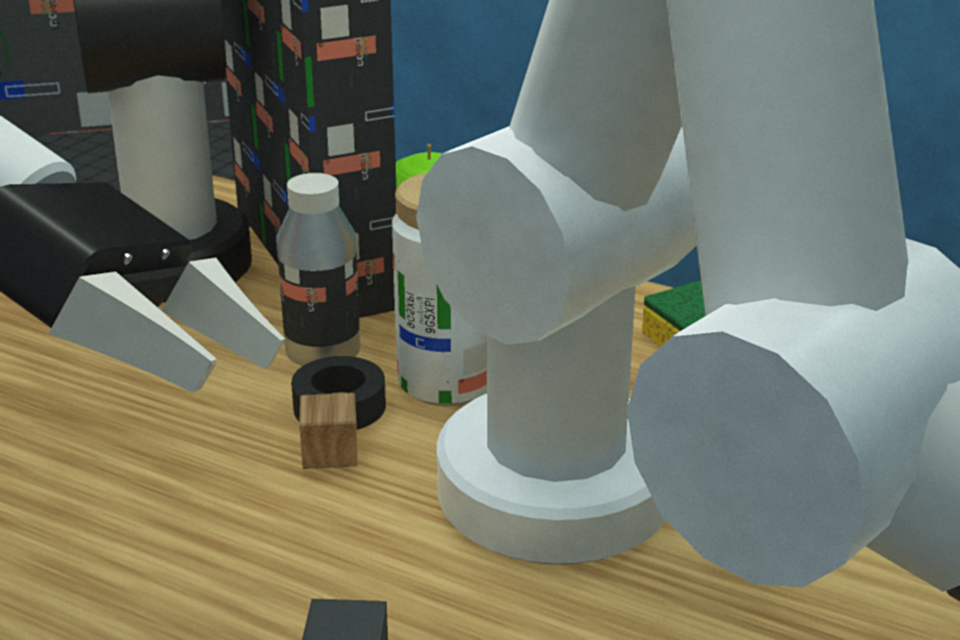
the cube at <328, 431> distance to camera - 31 inches.
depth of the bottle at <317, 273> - 34 inches.
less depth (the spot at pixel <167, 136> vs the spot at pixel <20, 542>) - The spot at pixel <20, 542>.
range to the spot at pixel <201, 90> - 37 inches.
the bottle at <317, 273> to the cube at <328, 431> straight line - 5 inches.
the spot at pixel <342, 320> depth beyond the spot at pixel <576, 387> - 7 inches.
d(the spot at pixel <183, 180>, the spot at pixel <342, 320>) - 6 inches.
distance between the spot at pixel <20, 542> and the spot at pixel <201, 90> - 13 inches.
